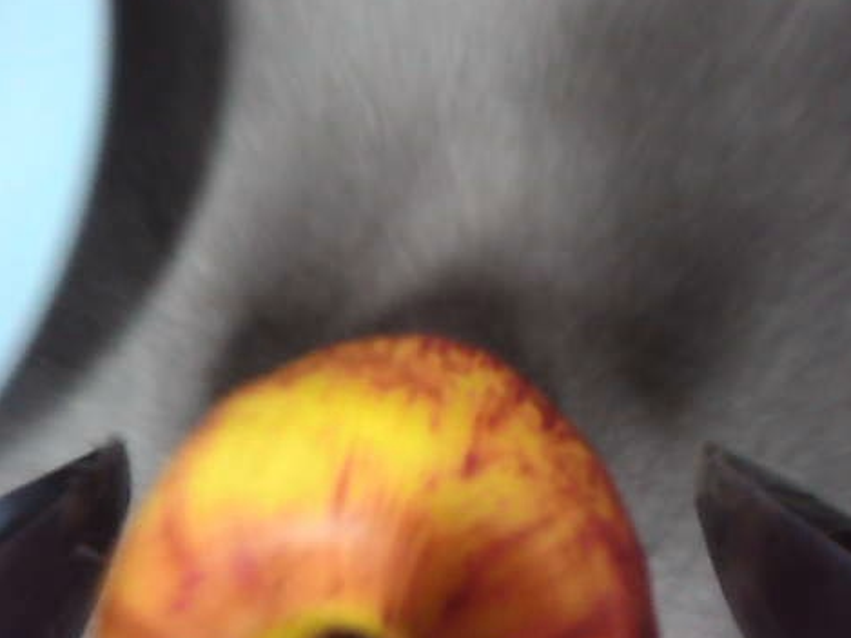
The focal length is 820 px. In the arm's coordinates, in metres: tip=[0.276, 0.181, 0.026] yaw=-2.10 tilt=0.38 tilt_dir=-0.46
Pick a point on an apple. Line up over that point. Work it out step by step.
Apple: pixel (376, 555)
Spot straight below the gripper: (416, 465)
Gap right in the picture ~ -0.002 m
Gap up in the picture ~ 0.000 m
Picture right, in the arm's axes = (cos(yaw), sin(yaw)) = (cos(-2.10), sin(-2.10)) = (-0.505, -0.863)
Picture up, in the arm's axes = (-sin(yaw), cos(yaw)) = (0.863, -0.505)
Move = gap right * picture right + gap up * picture up = -0.002 * (-0.505, -0.863) + 0.000 * (0.863, -0.505) = (0.001, 0.002) m
Goal = tip + move = (0.276, 0.181) + (0.001, 0.002) = (0.277, 0.183) m
Length of the move = sqrt(0.001**2 + 0.002**2) = 0.002 m
Lined up already (within 0.02 m)? 0.002 < 0.02, so yes
